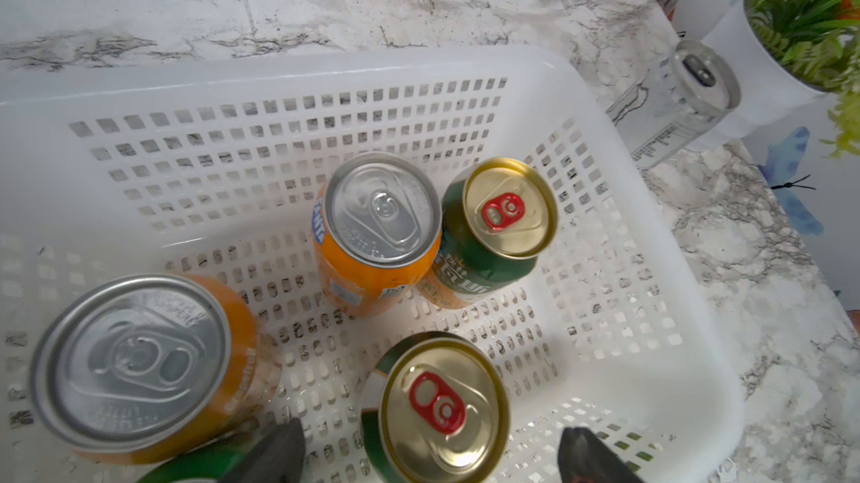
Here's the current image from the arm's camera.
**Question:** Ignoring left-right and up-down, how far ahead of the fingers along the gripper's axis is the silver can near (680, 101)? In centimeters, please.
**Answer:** 16 cm.

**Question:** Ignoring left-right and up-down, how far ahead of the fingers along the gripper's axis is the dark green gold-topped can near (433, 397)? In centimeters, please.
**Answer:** 3 cm.

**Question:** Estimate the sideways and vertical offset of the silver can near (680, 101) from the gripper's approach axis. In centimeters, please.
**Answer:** Right 15 cm, up 8 cm.

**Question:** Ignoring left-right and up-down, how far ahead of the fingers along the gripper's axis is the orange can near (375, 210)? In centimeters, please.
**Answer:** 8 cm.

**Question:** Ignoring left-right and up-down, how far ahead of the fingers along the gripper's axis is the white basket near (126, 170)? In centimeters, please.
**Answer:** 11 cm.

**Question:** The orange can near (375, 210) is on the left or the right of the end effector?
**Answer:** Left.

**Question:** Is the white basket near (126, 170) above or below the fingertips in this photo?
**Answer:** Above.

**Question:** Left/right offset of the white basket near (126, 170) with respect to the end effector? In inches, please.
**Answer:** Left 6 in.

